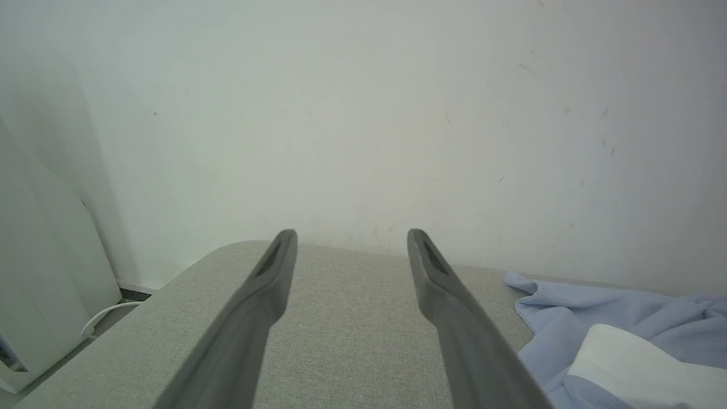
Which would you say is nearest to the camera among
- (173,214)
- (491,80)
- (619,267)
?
(491,80)

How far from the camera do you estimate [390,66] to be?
50.1 cm

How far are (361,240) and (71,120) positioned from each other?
2.581ft

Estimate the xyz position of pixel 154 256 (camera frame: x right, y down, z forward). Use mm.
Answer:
(-597, 169, 799)

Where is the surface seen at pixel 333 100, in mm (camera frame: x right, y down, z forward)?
(-53, -190, 542)

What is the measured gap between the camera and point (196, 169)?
25.86 inches

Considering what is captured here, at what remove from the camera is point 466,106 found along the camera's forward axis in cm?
50.1

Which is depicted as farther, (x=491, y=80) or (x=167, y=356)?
(x=491, y=80)

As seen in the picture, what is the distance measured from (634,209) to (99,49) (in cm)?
115.3

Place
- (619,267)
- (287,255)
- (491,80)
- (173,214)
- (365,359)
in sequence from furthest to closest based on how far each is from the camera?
(173,214)
(619,267)
(491,80)
(365,359)
(287,255)

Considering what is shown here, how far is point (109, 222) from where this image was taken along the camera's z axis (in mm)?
779

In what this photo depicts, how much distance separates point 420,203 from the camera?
587 millimetres

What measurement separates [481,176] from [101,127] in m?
0.884

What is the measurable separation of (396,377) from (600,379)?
0.532 ft

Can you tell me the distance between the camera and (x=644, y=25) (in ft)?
1.327

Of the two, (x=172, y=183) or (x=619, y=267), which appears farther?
(x=172, y=183)

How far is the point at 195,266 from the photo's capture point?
1.520ft

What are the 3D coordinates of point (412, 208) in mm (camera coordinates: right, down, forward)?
(110, 23, 595)

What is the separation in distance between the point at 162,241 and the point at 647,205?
113.4 centimetres

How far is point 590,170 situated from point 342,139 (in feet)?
1.540

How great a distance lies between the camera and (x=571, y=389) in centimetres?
21.4

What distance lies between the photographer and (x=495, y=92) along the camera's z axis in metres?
0.484

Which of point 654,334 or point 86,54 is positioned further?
point 86,54
